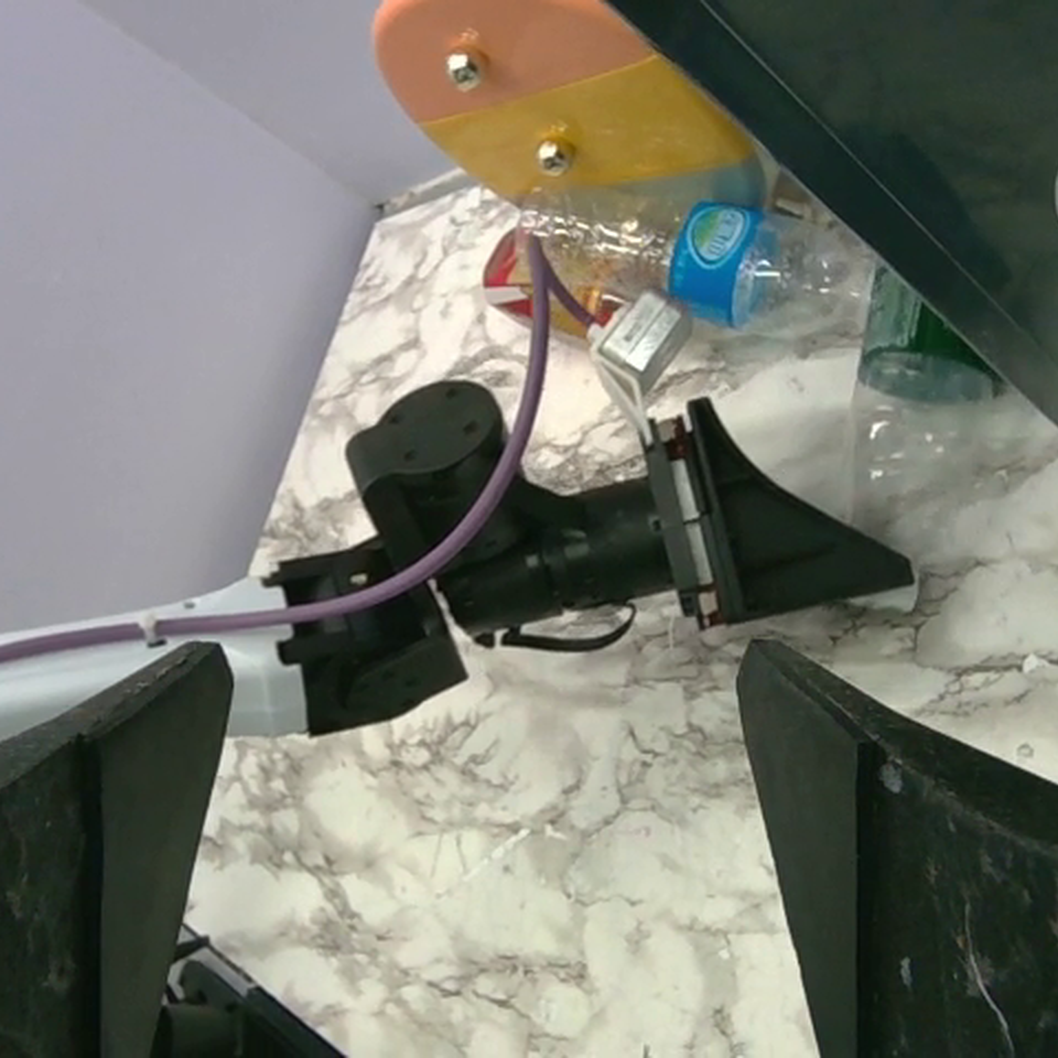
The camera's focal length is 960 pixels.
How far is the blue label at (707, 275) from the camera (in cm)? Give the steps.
Physical span ≈ 5.9 cm
Edges: (699, 316), (723, 206)
Span in the image = √((723 - 699)² + (316 - 206)²) = 113 px
Distance from the camera = focal length × physical span / span in the image = 960 × 5.9 / 113 = 50.1 cm
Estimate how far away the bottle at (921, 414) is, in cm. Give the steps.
Physical span ≈ 6.5 cm
Edges: (854, 403), (991, 426)
Span in the image = √((991 - 854)² + (426 - 403)²) = 139 px
Distance from the camera = focal length × physical span / span in the image = 960 × 6.5 / 139 = 44.9 cm
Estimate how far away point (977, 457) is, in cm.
45.4
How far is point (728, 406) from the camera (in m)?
0.577
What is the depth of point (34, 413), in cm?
85.4
